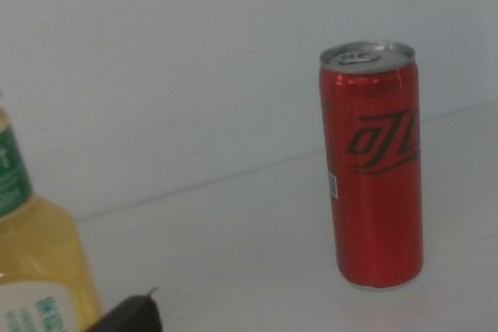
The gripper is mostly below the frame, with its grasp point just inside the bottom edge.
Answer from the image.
Operator: Is the gripper going to be short of the bottle seen at (0, 300) even after moving 17 centimetres in the direction it points? Answer in JSON.
Robot: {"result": false}
Operator: What lateral offset separates the bottle seen at (0, 300) from the gripper's fingertips, in cm? Answer in JSON. Positive means right.
Robot: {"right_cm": -11.7}
Operator: Give the horizontal offset in the image from the fingertips to the red can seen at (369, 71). Report lengths in cm. Answer in JSON. Use signs: + is right.
Robot: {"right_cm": 1.3}
Operator: I need the approach-axis distance from the fingertips to the red can. Report lengths in cm. Answer in JSON.
Robot: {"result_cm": 22.2}
